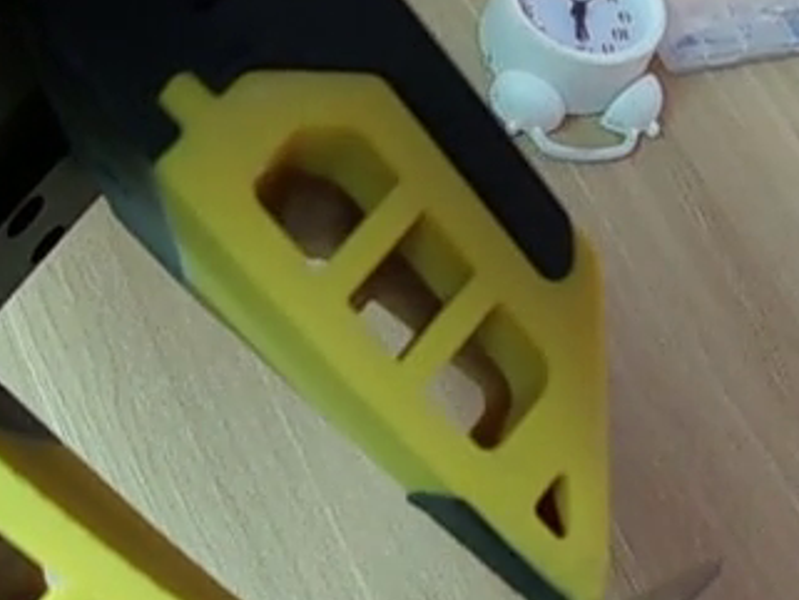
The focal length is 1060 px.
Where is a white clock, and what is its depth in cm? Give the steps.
Pixel: (571, 23)
Opposite edges: (481, 41), (660, 41)
Size in the image = 660 − 481 = 179 px
Real size ≈ 8.6 cm
Distance from the camera = focal length × real size / size in the image = 1060 × 8.6 / 179 = 50.9 cm
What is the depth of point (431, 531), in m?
0.412
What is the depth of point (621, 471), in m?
0.443
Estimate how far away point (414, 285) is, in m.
0.097
